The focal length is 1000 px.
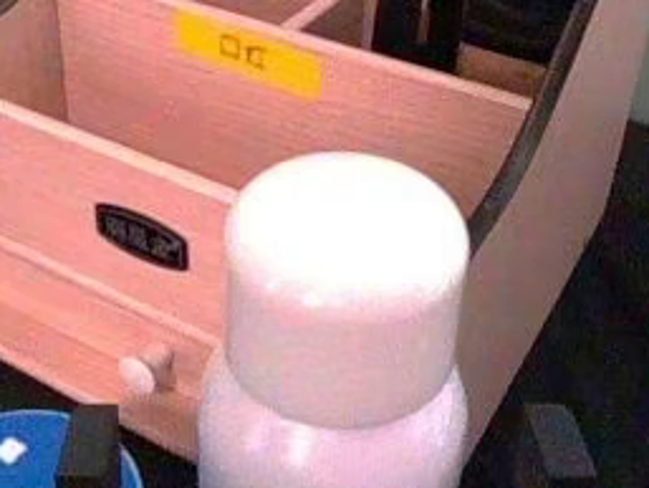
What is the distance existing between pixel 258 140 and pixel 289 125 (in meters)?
0.014

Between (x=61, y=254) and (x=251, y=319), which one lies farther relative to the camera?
(x=61, y=254)

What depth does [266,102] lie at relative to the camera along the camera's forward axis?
29.0cm

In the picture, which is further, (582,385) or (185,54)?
(582,385)

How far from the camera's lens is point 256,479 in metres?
0.153

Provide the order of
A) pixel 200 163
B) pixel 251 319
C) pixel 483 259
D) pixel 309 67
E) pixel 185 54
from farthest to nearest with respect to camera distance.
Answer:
pixel 200 163, pixel 185 54, pixel 309 67, pixel 483 259, pixel 251 319

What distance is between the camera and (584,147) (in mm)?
302

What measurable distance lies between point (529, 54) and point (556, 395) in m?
0.112

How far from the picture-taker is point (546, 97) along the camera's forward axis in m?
0.243

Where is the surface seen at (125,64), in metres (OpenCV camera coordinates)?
(-0.064, -0.057, 0.311)

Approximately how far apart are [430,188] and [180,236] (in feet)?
0.379

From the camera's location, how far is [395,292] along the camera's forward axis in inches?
5.27

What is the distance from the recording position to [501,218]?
226 millimetres

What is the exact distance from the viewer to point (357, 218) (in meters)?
0.140

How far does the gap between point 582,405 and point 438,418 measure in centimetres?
16.9

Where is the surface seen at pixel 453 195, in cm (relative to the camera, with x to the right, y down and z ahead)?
(3.5, -1.4, 27.4)

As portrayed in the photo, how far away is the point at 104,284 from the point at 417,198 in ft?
0.510

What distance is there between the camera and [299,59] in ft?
0.903

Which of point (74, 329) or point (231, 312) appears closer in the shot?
point (231, 312)

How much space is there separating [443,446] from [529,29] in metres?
0.139

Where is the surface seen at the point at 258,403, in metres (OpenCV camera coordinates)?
(-0.010, 0.023, 0.150)

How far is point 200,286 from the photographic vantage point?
0.851 feet

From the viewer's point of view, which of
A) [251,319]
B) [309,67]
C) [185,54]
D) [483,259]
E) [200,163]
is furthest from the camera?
[200,163]
